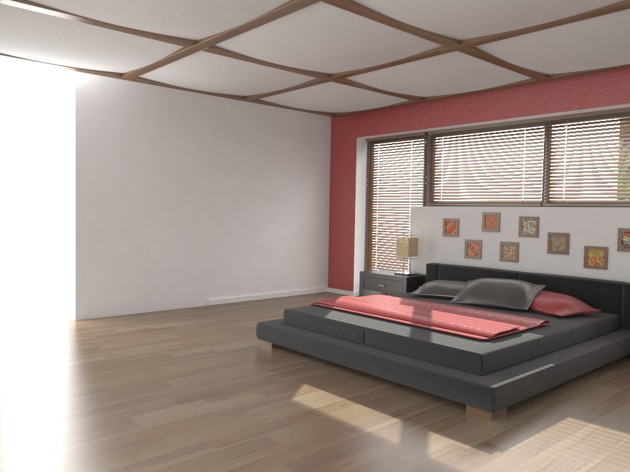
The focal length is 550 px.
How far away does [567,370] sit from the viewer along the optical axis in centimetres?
350

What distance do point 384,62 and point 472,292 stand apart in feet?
7.02

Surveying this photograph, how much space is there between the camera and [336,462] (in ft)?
7.97

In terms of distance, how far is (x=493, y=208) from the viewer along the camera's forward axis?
18.4 feet

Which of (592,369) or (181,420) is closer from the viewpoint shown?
(181,420)

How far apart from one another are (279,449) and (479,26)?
286 centimetres

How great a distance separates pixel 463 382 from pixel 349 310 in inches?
57.3

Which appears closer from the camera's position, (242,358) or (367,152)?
(242,358)

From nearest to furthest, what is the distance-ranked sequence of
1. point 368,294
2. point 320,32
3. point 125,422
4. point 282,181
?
point 125,422, point 320,32, point 368,294, point 282,181

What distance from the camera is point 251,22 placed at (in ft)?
11.8

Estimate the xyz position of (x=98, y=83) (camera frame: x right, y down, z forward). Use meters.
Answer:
(-2.15, -1.52, 5.43)

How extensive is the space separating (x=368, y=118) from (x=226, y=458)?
531 centimetres

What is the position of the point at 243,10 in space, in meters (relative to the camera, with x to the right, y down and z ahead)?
(-0.44, -1.40, 3.37)

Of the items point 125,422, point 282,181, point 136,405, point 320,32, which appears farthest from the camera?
point 282,181

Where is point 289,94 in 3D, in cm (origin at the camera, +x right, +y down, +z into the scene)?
(-27, -151, 580)

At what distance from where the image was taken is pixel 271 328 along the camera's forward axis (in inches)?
173

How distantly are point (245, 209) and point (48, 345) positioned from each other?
113 inches

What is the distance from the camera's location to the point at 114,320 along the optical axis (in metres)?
5.42

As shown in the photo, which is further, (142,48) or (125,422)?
(142,48)

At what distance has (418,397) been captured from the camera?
330cm

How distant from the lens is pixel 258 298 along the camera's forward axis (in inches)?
269

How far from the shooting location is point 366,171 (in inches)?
288

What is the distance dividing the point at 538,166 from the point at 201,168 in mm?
3628
